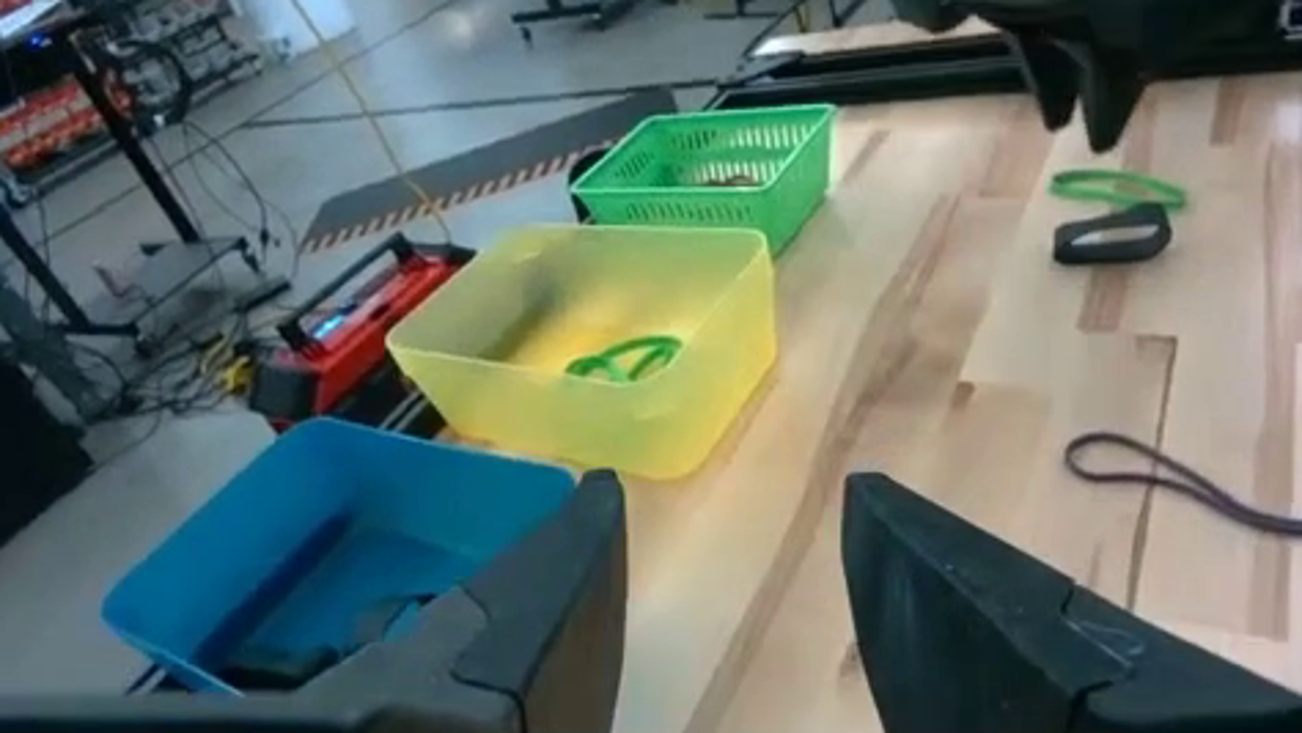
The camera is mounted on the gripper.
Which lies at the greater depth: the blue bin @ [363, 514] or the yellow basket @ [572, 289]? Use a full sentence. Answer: Between the yellow basket @ [572, 289] and the blue bin @ [363, 514], the one that lies farther from the camera is the yellow basket.
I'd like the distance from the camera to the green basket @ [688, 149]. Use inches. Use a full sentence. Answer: The range from the camera to the green basket @ [688, 149] is 25.8 in.
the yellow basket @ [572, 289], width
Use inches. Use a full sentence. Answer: The real-world width of the yellow basket @ [572, 289] is close to 8.1 in.
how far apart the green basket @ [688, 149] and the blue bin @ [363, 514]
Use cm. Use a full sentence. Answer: distance from the green basket @ [688, 149] to the blue bin @ [363, 514] is roughly 35.3 cm
